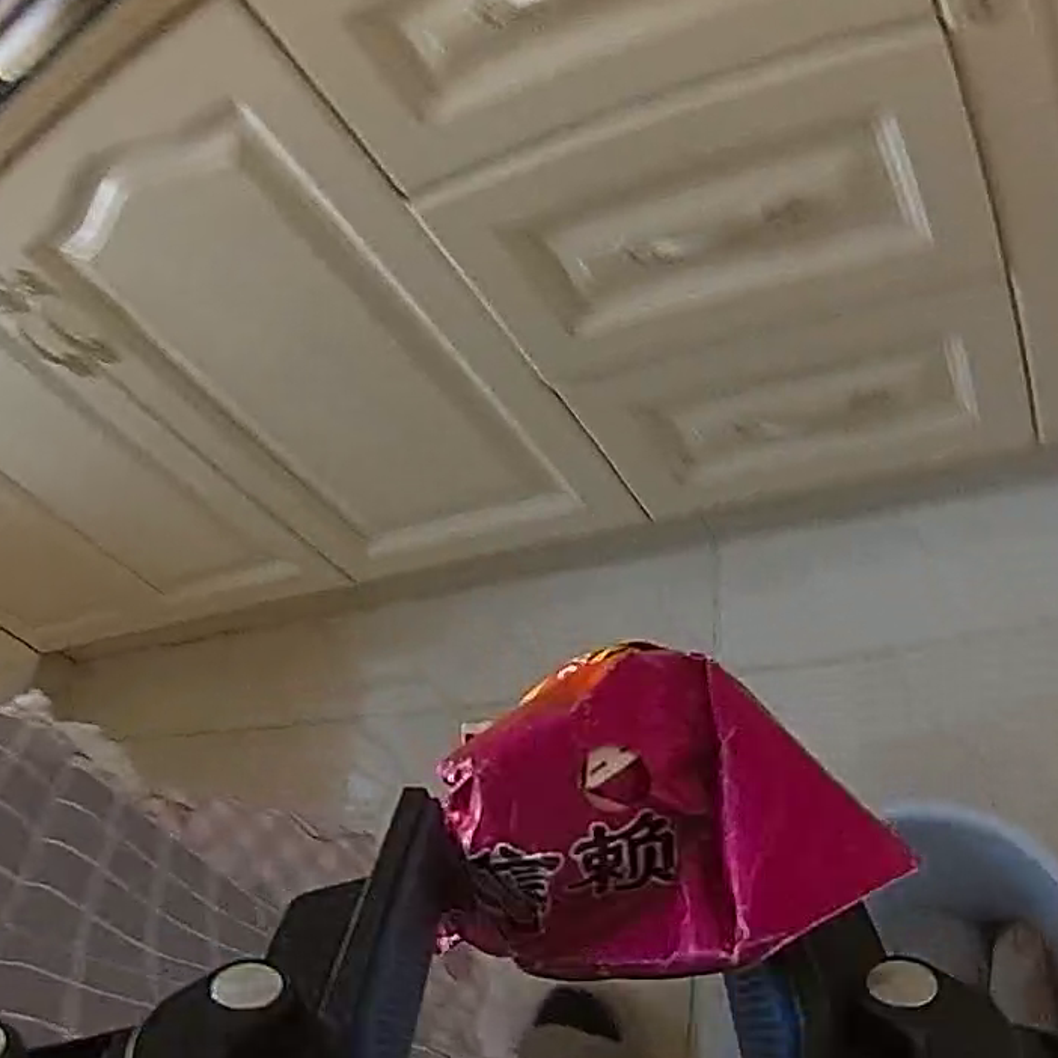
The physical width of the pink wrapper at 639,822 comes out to 4.7 centimetres.
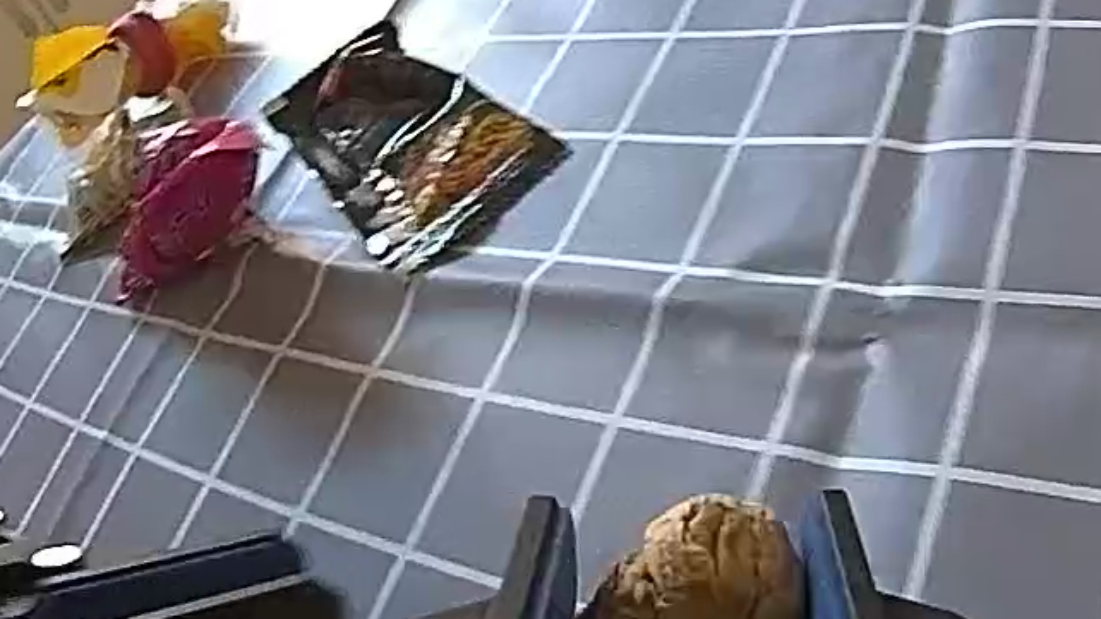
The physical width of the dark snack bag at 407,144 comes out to 5.1 centimetres.
